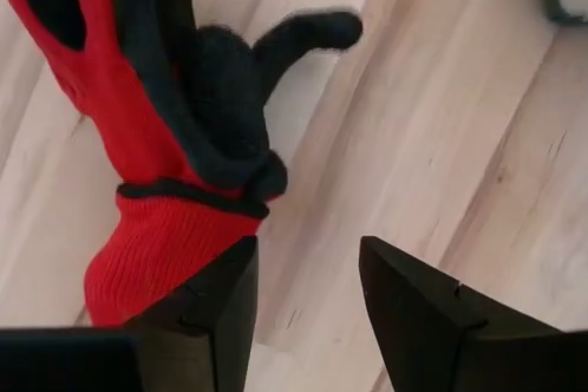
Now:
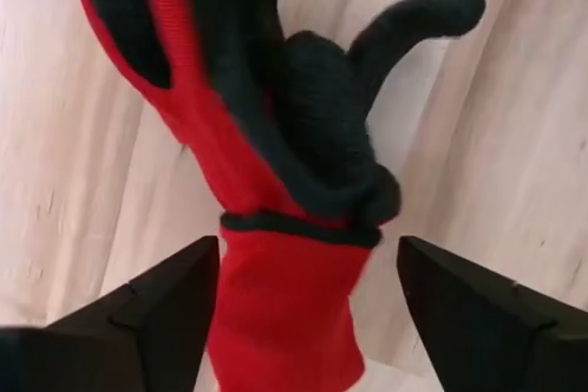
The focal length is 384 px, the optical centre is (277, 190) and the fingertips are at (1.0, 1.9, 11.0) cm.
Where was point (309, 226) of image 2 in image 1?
[207, 195]
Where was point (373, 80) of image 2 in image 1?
[271, 76]
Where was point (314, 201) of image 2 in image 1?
[214, 170]
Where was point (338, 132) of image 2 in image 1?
[239, 114]
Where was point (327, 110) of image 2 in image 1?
[231, 93]
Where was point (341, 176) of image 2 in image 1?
[239, 151]
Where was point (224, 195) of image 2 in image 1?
[125, 164]
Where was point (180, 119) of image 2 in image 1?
[85, 84]
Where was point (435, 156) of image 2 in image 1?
[317, 159]
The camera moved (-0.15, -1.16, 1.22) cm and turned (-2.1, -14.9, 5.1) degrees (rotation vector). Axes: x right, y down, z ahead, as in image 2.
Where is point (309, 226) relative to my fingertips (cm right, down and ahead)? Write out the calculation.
Same point in image 1: (207, 195)
Lens distortion: small
With the camera's turn undone = (207, 195) rotated by (2.1, 14.9, -5.1) degrees = (308, 183)
Shift in y = 183 - 226 = -43 px
Pixels from centre = 183 - 190 = -7 px
Depth = (focal length * move down - pixels from centre * move ahead) / shift = (384 * (-1.16) - (-7) * 1.22) / (-43) = (-445.44 - (-8.54)) / (-43) = -436.9 / (-43) = 10.2 cm
Right of the camera = (x - centre x) * depth / focal length = (309 - 277) * 10.2 / 384 = 0.8 cm
Down from the camera = (y - centre y) * depth / focal length = (226 - 190) * 10.2 / 384 = 1.0 cm
Offset = (right, down, depth) - fingertips = (0.8, 1.0, 10.2) - (1.0, 1.9, 11.0) = (-0.2, -0.9, -0.8) cm
Between the fingers? maybe
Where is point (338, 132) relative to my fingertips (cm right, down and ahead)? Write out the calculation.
Same point in image 1: (239, 114)
Lens distortion: small
With the camera's turn undone = (239, 114) rotated by (2.1, 14.9, -5.1) degrees = (332, 98)
Shift in y = 98 - 132 = -34 px
Pixels from centre = 98 - 190 = -92 px
Depth = (focal length * move down - pixels from centre * move ahead) / shift = (384 * (-1.16) - (-92) * 1.22) / (-34) = (-445.44 - (-112.24)) / (-34) = -333.2 / (-34) = 9.8 cm
Right of the camera = (x - centre x) * depth / focal length = (338 - 277) * 9.8 / 384 = 1.6 cm
Down from the camera = (y - centre y) * depth / focal length = (132 - 190) * 9.8 / 384 = -1.5 cm
Offset = (right, down, depth) - fingertips = (1.6, -1.5, 9.8) - (1.0, 1.9, 11.0) = (0.6, -3.4, -1.2) cm
Between the fingers? no
